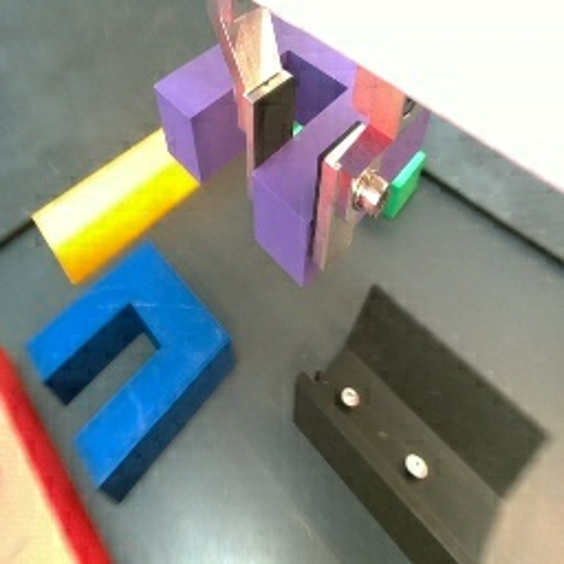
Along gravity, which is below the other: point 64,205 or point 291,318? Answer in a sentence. Point 291,318 is lower.
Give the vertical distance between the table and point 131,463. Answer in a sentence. It's 0.021 m up.
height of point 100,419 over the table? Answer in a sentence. Its height is 0.031 m.
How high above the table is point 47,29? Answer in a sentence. Its height is 0.086 m.
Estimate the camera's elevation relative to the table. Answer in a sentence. It's 0.231 m up.
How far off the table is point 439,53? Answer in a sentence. Its height is 0.198 m.
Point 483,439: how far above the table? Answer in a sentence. It's 0.019 m up.
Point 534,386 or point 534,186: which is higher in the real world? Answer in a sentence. Point 534,186 is higher.
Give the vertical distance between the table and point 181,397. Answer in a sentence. Its height is 0.026 m.
